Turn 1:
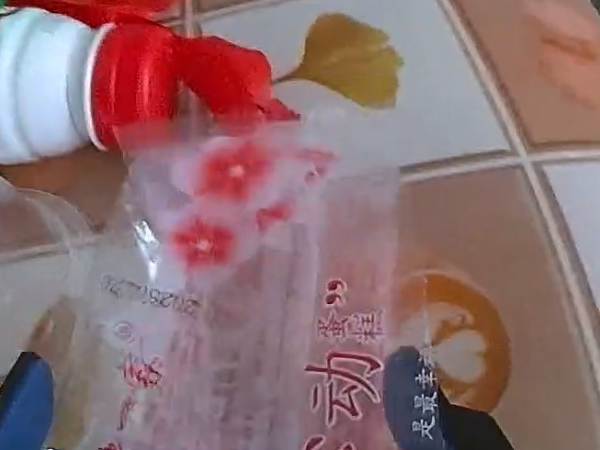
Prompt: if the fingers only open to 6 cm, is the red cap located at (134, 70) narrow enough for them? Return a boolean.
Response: True

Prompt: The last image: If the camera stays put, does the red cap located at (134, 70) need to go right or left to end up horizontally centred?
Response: Right.

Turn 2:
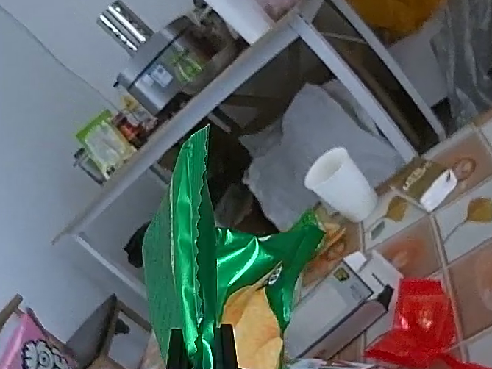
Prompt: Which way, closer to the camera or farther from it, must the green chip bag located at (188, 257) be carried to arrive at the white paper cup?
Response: Farther.

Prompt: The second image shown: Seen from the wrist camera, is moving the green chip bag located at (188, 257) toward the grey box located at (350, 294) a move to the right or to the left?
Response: Right.

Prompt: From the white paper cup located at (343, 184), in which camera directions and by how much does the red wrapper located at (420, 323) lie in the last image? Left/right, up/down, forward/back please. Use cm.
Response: 0.9 cm right, 14.7 cm down, 20.7 cm back.

